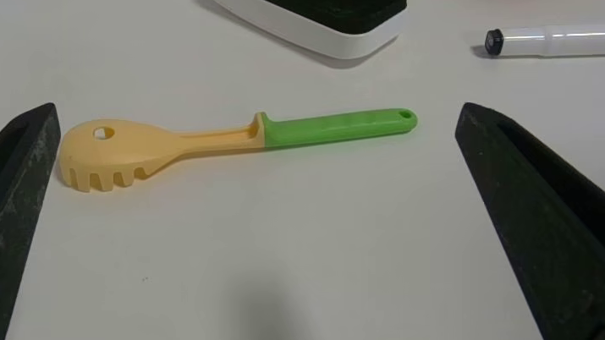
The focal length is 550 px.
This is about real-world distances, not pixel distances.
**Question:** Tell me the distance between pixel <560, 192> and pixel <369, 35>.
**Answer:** 229 mm

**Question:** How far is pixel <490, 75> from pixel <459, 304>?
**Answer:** approx 155 mm

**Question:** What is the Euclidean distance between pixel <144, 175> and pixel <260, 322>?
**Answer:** approx 94 mm

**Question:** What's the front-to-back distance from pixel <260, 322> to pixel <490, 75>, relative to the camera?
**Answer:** Close to 114 mm.

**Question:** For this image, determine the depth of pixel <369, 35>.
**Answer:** Approximately 317 mm.

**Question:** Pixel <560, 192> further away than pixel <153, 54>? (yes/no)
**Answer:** No.

